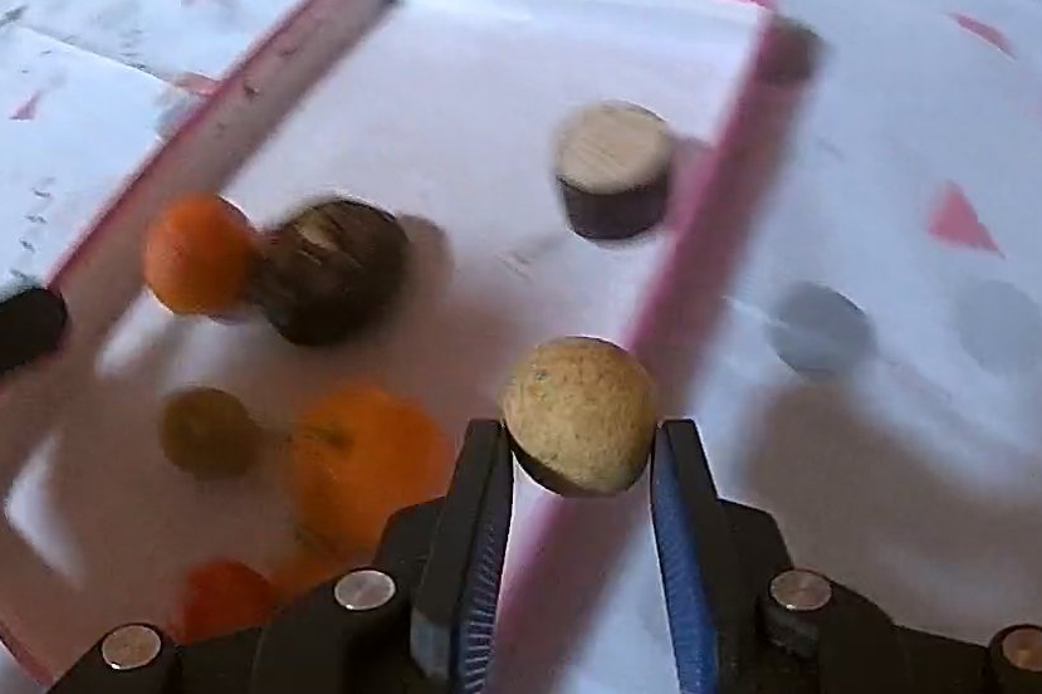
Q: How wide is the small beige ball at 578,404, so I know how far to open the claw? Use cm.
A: 2.4 cm
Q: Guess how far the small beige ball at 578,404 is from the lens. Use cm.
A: 11.4 cm
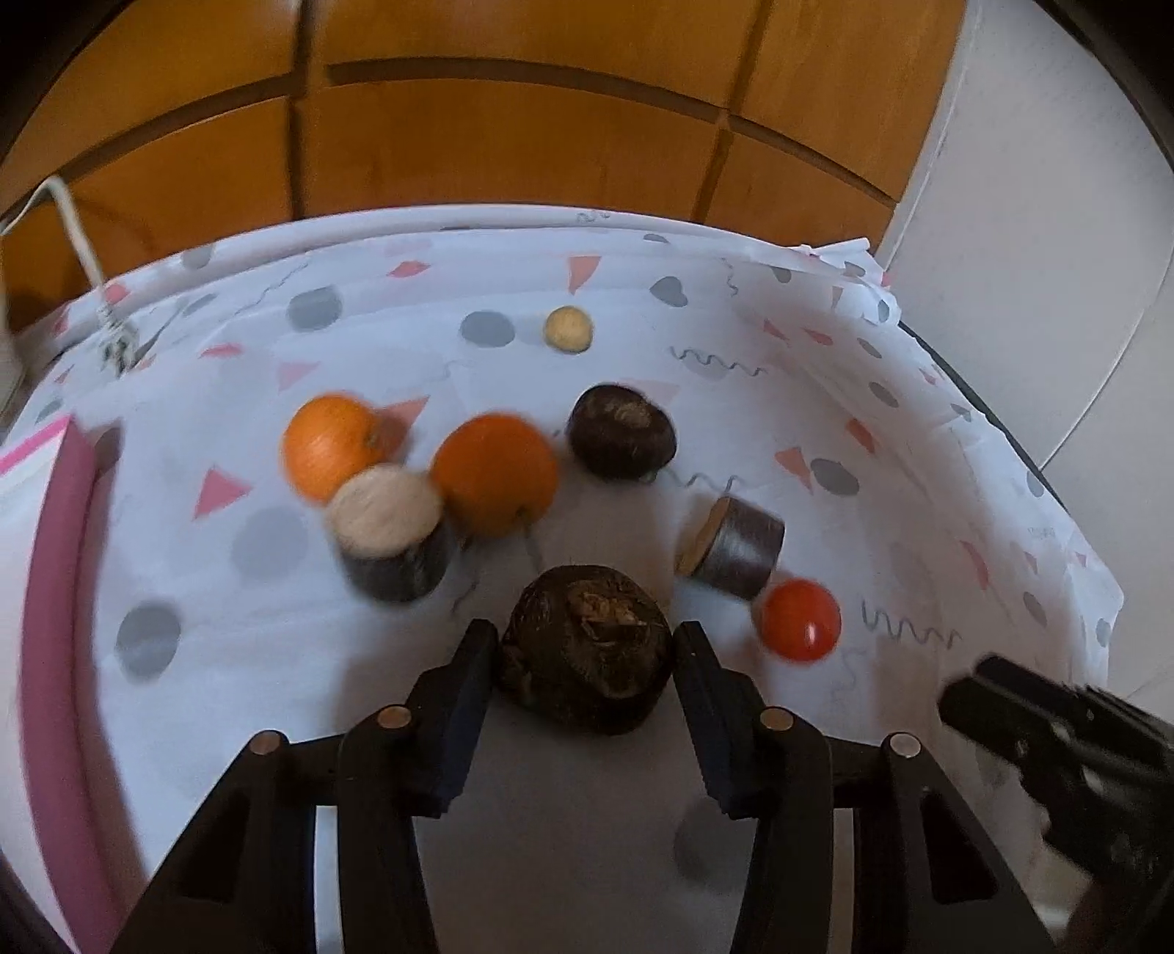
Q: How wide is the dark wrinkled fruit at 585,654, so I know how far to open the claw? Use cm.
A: 4.3 cm
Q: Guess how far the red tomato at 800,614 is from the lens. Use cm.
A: 13.1 cm
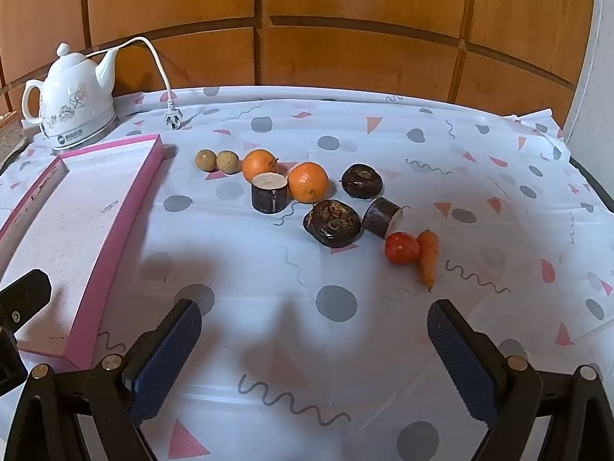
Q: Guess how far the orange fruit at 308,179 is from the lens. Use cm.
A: 27.8 cm
